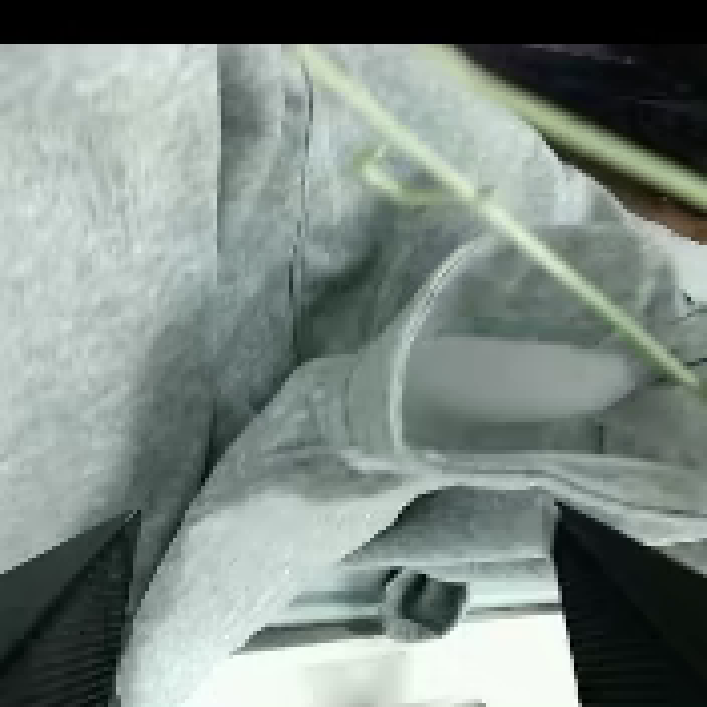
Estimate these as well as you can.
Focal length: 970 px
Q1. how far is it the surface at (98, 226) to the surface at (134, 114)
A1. 34 mm

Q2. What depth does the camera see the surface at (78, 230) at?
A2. 268 mm

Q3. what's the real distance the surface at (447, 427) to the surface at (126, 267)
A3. 125 mm

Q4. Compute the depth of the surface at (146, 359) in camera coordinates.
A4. 299 mm

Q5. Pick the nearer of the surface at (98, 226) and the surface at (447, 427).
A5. The surface at (98, 226)

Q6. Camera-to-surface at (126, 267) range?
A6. 282 mm

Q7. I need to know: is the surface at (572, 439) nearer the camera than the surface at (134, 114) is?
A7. Nope

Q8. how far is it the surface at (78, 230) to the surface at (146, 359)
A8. 49 mm

